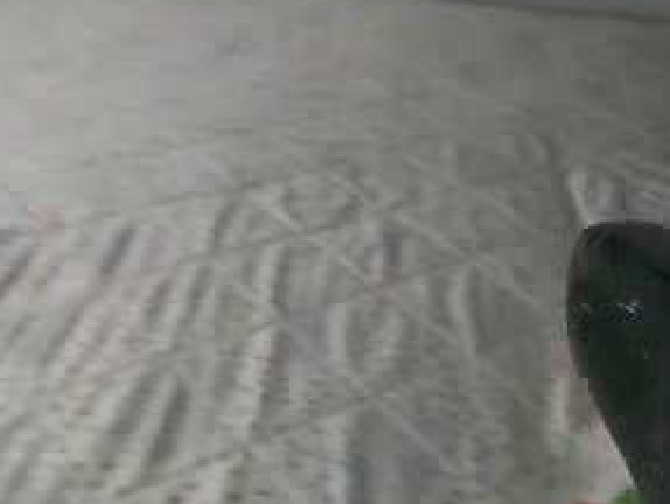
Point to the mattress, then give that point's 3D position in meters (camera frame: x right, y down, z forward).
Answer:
[239, 241], at (-0.078, -0.009, 0.765)

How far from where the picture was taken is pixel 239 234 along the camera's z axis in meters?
0.772

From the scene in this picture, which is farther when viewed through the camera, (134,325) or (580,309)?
(134,325)

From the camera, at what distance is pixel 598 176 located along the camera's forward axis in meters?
0.936

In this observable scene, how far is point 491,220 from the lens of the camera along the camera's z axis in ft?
2.754

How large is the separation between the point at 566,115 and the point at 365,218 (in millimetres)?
338

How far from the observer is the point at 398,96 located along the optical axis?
3.431ft

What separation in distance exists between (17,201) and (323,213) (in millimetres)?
259

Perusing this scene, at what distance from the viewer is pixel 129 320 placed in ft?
2.160

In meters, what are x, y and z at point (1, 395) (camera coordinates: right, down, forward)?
(-0.208, 0.090, 0.581)

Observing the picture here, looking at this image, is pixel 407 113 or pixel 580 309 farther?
pixel 407 113

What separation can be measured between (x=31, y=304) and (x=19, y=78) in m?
0.420

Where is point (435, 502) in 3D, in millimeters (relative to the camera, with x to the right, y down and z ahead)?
(55, 141, 559)

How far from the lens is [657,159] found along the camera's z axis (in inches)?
38.51

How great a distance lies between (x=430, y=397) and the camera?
2.083ft

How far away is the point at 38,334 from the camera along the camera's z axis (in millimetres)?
633

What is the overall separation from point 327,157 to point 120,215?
22.4 centimetres

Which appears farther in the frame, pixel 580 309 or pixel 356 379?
pixel 356 379
